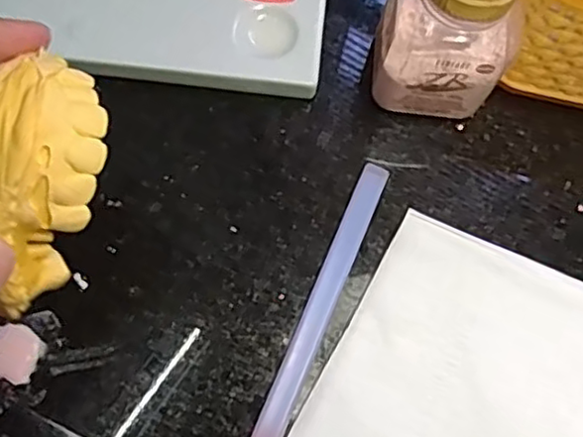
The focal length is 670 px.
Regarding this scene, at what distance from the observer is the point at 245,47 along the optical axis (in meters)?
0.25

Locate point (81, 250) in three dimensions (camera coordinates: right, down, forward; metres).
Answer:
(-0.075, 0.011, 0.235)

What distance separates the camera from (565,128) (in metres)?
0.26

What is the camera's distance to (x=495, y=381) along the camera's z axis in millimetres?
229

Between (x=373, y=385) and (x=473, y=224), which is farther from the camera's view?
(x=473, y=224)

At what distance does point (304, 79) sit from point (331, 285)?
7.8 centimetres

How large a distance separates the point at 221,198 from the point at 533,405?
12.6 centimetres

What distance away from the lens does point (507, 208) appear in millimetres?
252

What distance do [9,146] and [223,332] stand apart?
0.343 feet

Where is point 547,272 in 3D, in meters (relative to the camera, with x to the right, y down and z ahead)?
(0.090, 0.019, 0.244)

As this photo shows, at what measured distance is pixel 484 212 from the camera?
0.824 feet

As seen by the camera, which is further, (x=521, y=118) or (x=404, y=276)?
(x=521, y=118)

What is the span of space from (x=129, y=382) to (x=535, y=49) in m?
0.18

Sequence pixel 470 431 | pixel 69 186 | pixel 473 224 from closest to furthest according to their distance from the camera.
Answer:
pixel 69 186 → pixel 470 431 → pixel 473 224

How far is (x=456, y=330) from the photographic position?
0.768 feet

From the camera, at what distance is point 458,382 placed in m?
0.23

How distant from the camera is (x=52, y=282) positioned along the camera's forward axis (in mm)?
181

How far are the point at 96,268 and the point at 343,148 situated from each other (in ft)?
0.33

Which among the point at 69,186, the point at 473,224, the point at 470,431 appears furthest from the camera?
the point at 473,224

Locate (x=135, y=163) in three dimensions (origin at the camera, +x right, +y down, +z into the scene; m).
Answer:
(-0.058, -0.021, 0.245)

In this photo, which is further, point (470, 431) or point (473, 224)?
point (473, 224)

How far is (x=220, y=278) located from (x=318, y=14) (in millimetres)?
110

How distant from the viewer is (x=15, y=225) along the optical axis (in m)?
0.16
